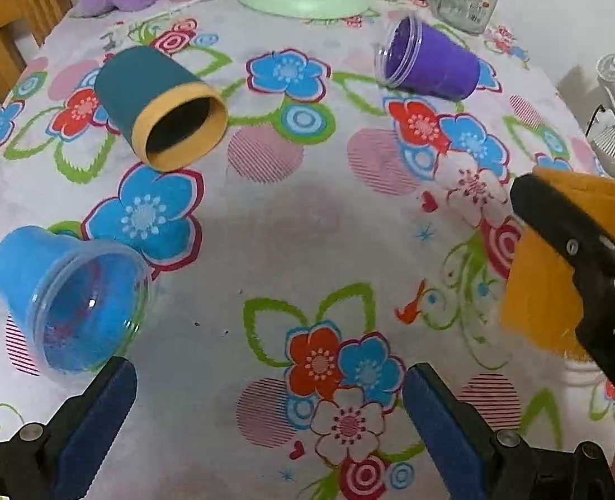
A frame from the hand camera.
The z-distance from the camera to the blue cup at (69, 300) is 17.0 centimeters.
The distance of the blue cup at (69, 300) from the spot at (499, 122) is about 39.6 centimeters.
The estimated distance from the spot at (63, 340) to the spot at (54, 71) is 31.7 centimeters.
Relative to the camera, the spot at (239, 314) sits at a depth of 18.8 centimeters.
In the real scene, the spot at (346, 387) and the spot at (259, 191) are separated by 13.4 centimeters, point to point.
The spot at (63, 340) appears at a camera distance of 15.4 centimeters.
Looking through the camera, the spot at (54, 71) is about 27.0 centimeters away.
